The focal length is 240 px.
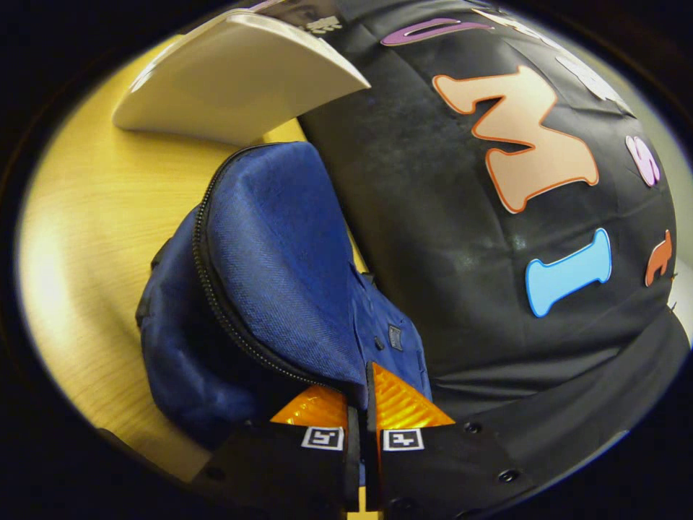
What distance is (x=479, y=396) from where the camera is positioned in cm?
53.5

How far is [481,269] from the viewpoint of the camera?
0.459 m

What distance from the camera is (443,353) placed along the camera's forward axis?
54.2cm

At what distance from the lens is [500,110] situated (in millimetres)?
305

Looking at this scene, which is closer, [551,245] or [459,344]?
[551,245]

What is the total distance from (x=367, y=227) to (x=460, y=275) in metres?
0.251

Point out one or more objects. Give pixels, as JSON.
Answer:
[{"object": "dark zipper", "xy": [221, 303]}]

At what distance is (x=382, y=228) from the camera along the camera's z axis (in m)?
0.528

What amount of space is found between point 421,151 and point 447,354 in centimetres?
58.7

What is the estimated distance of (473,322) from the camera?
49.5 centimetres

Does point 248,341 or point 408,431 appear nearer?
point 408,431

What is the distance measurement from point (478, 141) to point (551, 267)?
0.374 m

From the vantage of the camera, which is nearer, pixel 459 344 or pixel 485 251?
pixel 485 251

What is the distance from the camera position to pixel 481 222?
431 mm

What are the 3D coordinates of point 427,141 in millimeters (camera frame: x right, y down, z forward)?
(171, -298, 424)

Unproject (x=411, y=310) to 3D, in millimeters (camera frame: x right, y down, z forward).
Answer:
(162, 142, 549)

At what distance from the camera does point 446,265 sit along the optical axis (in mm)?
488

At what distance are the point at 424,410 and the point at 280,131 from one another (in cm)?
55.4
